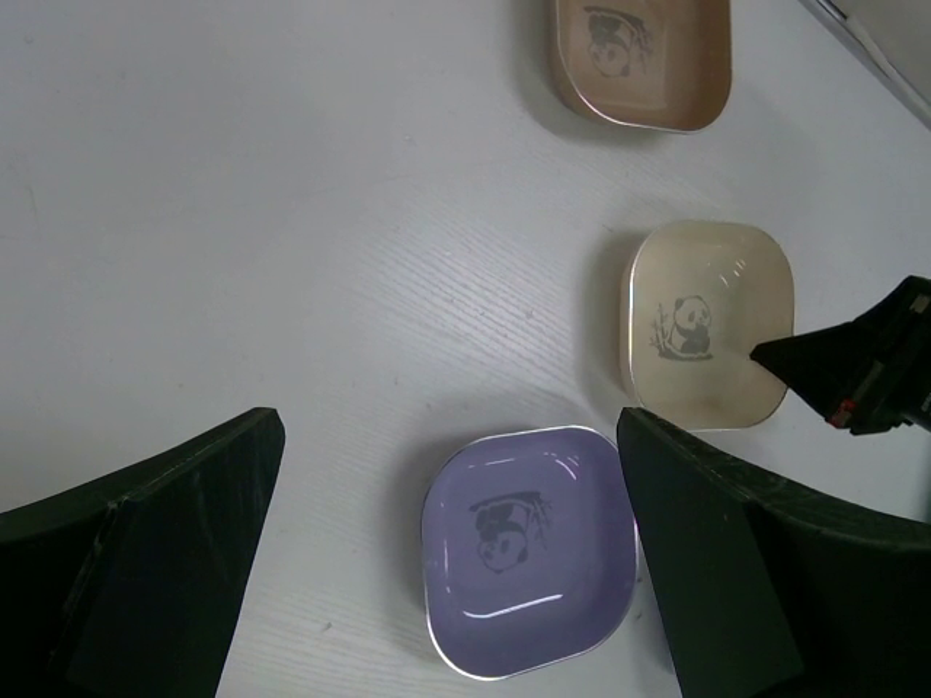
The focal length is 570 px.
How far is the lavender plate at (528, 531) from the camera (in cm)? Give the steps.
Physical size ≈ 14.0 cm
Edges: (511, 435), (544, 664)
Apparent size = √((544 − 511)² + (664 − 435)²) = 231 px
Distance = focal length × physical size / apparent size = 570 × 14.0 / 231 = 34.5 cm
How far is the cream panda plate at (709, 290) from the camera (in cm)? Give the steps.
Physical size ≈ 15.0 cm
Edges: (707, 223), (707, 428)
Apparent size = 428 − 223 = 205 px
Distance = focal length × physical size / apparent size = 570 × 15.0 / 205 = 41.7 cm
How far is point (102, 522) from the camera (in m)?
0.078
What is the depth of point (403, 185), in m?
0.344
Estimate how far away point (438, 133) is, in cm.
35.2
